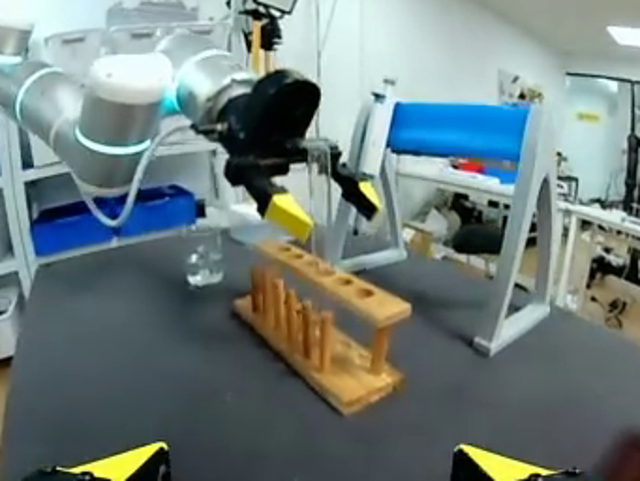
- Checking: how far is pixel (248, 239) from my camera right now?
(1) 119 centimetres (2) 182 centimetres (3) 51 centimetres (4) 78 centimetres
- 4
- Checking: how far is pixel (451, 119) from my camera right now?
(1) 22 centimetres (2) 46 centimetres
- 2
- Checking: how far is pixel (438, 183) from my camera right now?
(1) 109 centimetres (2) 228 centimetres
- 2
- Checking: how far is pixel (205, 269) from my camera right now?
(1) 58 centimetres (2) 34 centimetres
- 1
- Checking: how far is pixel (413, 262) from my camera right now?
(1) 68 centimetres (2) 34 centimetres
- 1
